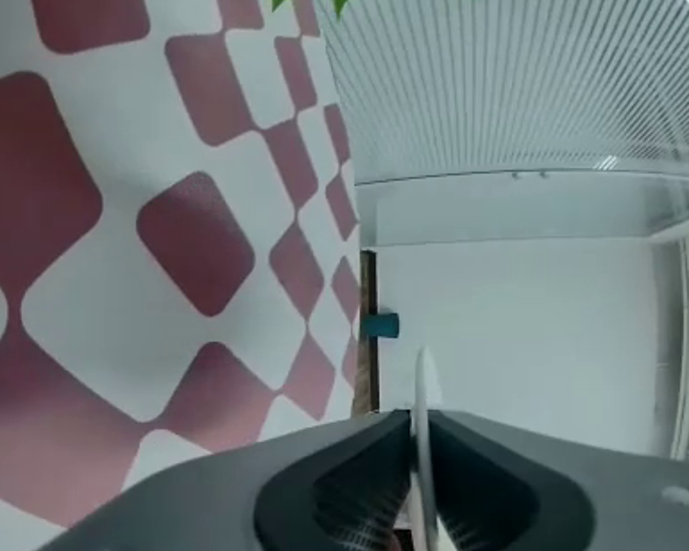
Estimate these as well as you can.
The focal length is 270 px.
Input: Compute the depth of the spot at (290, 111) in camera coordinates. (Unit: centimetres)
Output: 27.0 cm
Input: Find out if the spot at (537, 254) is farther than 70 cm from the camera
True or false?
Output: True
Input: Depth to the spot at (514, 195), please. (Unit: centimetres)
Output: 101.1 cm
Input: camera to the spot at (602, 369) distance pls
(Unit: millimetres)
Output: 1487 mm
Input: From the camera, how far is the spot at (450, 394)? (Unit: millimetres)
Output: 2028 mm
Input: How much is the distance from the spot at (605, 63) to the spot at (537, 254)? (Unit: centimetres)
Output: 184.3 cm
